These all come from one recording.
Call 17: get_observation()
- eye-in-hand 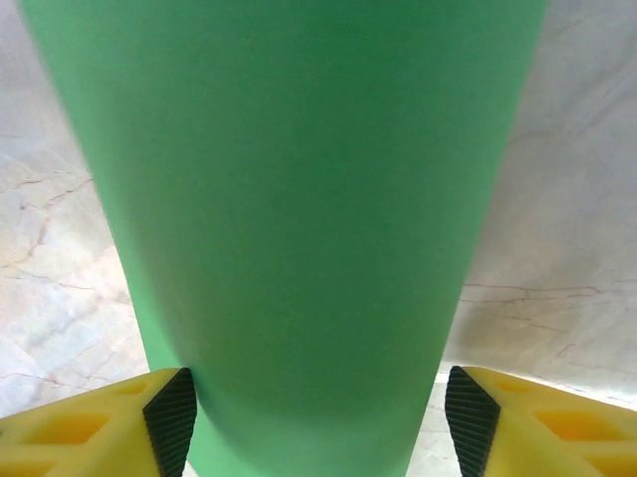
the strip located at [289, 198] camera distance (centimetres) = 8
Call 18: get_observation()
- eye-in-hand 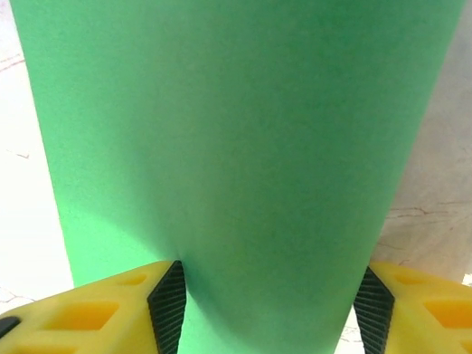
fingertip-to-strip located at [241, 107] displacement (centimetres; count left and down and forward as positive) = +1, -5, +0
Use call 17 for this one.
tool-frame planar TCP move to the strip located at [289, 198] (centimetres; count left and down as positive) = +1, -4
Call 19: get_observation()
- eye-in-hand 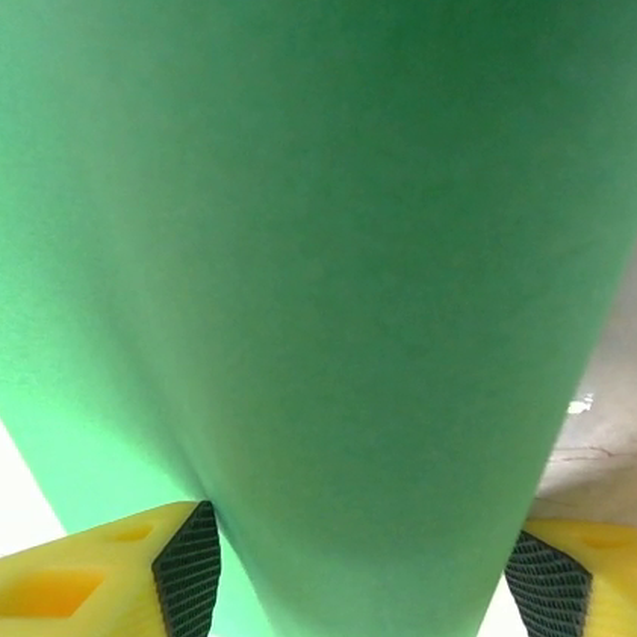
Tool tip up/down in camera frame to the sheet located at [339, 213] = up
